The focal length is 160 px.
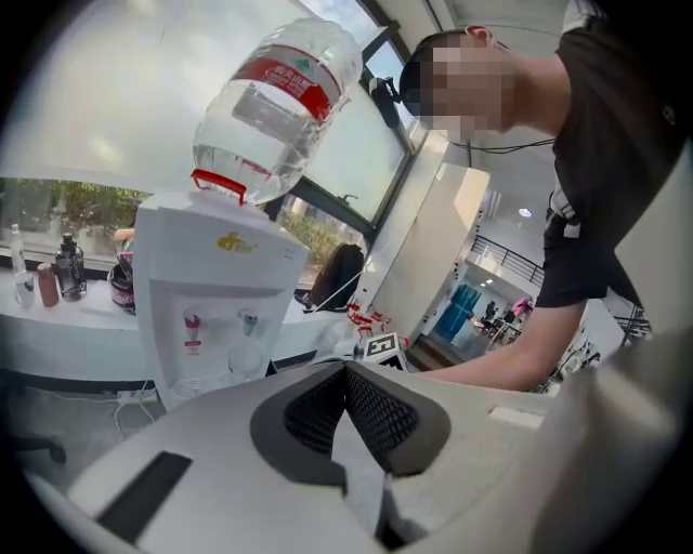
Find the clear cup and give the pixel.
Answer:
(247, 352)

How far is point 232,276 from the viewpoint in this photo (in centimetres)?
25.3

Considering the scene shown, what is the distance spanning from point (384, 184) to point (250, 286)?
132.6cm

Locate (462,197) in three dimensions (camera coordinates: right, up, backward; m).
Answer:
(0.870, 0.599, -1.024)

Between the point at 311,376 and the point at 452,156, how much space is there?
71.63 inches

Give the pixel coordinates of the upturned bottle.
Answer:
(276, 103)

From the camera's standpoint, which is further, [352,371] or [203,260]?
[203,260]

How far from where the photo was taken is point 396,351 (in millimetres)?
235

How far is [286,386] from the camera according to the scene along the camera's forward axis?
0.068 metres

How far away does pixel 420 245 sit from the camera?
1.200 m

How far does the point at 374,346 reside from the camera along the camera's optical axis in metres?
0.269

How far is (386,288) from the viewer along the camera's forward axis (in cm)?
133.1

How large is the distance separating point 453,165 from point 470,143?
80.1cm

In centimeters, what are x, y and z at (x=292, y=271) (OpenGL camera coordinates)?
(-12.1, 1.1, -34.4)

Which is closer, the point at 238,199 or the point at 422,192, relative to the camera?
the point at 238,199

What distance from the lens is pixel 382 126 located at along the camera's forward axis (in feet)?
2.971

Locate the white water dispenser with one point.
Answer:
(217, 292)

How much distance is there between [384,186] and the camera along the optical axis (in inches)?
49.41

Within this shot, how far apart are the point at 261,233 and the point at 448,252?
3.976 ft

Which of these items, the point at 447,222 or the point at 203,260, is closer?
the point at 203,260
